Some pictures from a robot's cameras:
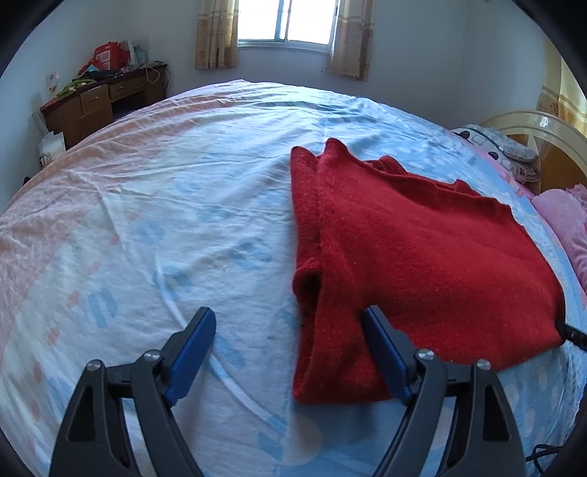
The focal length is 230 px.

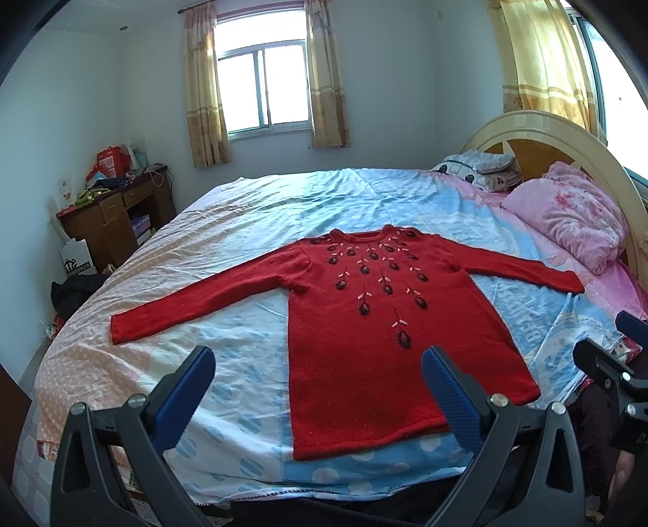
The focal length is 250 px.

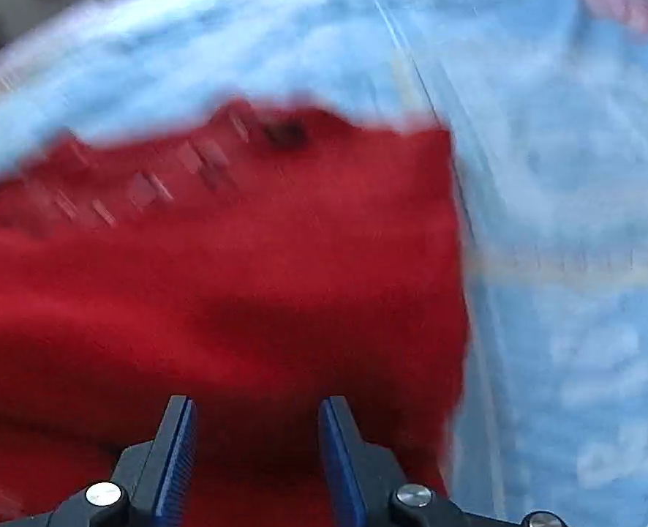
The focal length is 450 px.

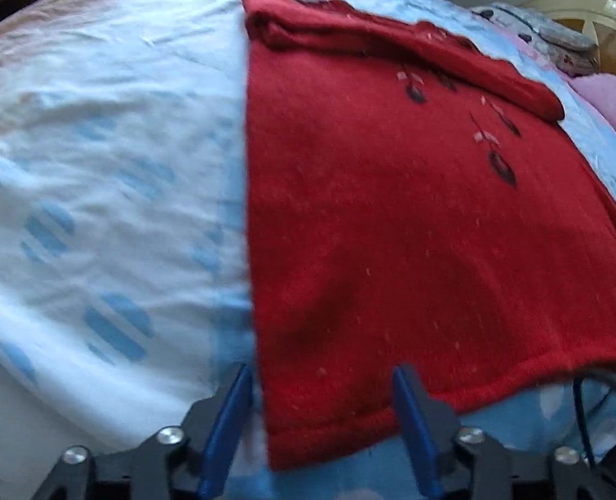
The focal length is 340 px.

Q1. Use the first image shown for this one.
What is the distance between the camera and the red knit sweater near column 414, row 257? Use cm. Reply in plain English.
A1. Roughly 12.1 centimetres.

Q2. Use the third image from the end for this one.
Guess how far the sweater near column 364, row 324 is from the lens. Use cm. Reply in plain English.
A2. Somewhere near 35.2 centimetres.

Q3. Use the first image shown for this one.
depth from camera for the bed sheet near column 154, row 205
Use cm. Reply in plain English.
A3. Depth: 17.0 centimetres.

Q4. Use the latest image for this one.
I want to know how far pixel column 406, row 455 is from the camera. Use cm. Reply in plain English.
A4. 10.9 centimetres or so.

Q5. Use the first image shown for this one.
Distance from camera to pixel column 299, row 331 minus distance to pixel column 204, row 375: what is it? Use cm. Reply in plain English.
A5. Pixel column 299, row 331 sits 2.3 centimetres further back.

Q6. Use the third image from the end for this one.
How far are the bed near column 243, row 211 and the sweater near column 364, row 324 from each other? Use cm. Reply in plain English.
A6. About 66.9 centimetres apart.

